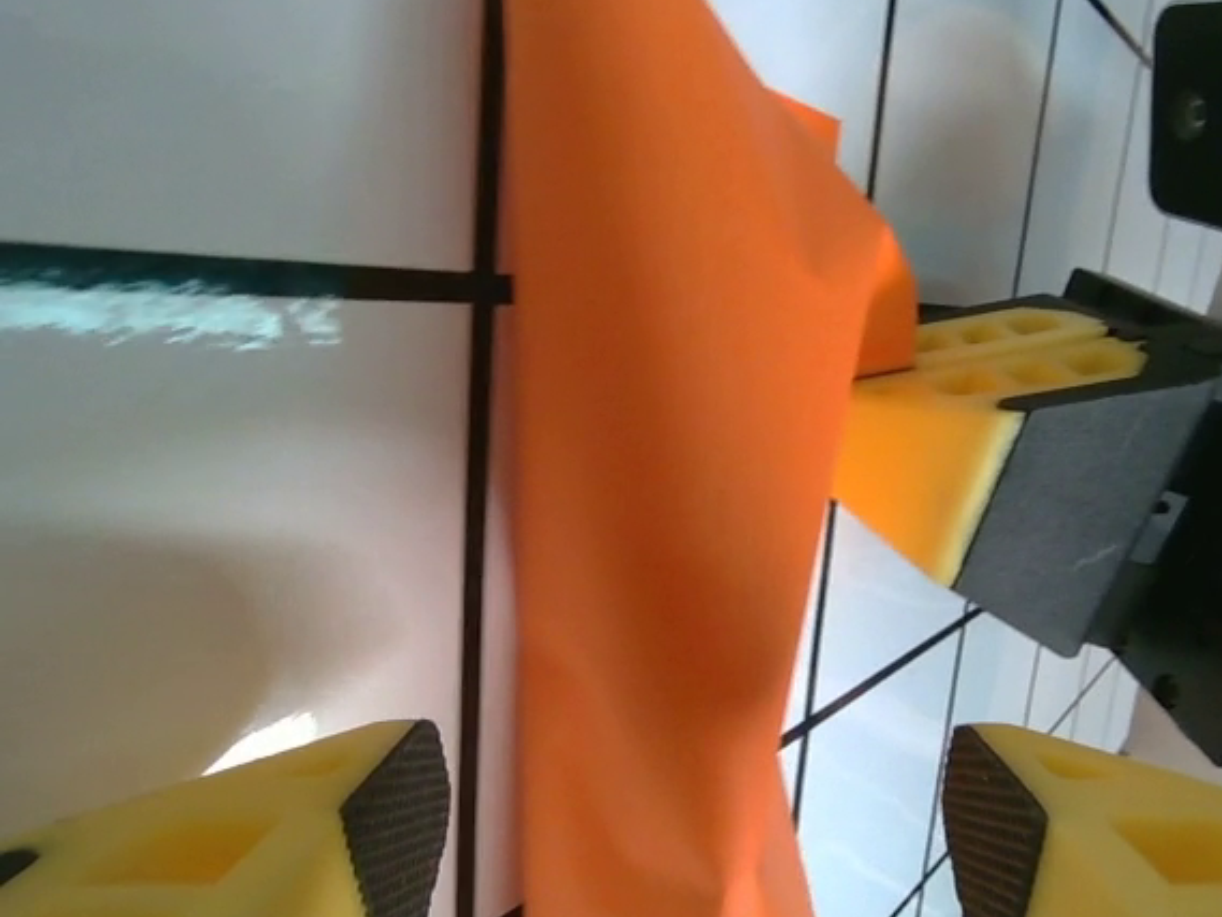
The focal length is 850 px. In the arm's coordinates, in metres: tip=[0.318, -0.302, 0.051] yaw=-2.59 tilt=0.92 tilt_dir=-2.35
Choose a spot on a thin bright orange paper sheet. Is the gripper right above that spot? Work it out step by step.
Thin bright orange paper sheet: at (709, 280)
Going straight down, the gripper lands at: (461, 647)
Error right in the picture ~ 0.022 m
Error up in the picture ~ 0.051 m
Picture right, in the arm's axes = (cos(yaw), sin(yaw)) = (cos(-2.59), sin(-2.59)) = (-0.852, -0.524)
Picture up, in the arm's axes = (-sin(yaw), cos(yaw)) = (0.524, -0.852)
Move = error right * picture right + error up * picture up = 0.022 * (-0.852, -0.524) + 0.051 * (0.524, -0.852) = (0.008, -0.055) m
Goal = tip + move = (0.318, -0.302) + (0.008, -0.055) = (0.326, -0.357) m
Length of the move = sqrt(0.008**2 + (-0.055)**2) = 0.056 m
Lined up (within 0.02 m)? 0.056 >= 0.02, so no
